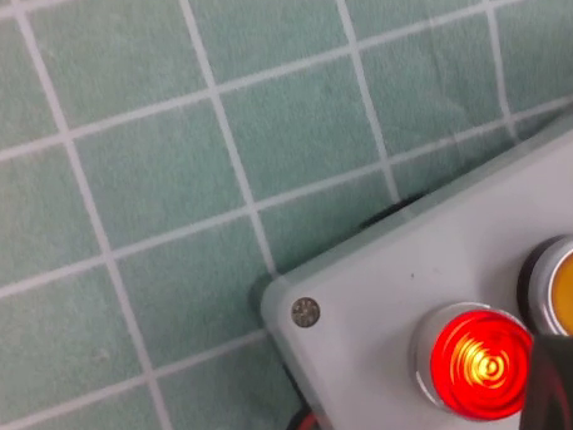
Quick one: depth of the point at x=336, y=425?
=> 181 mm
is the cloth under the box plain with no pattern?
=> no, it has a grid of pale lines
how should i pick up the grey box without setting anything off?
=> grip it by its sides, clear of the buttons
Give me the direct distance from the box @ x=362, y=330 to the point at x=350, y=372.
=> 11 mm
what is distance of the box @ x=362, y=330 to the camera
=> 183 mm
need distance the point at x=63, y=252 to the point at x=123, y=350
=> 36 mm
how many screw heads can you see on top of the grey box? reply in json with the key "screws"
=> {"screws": 1}
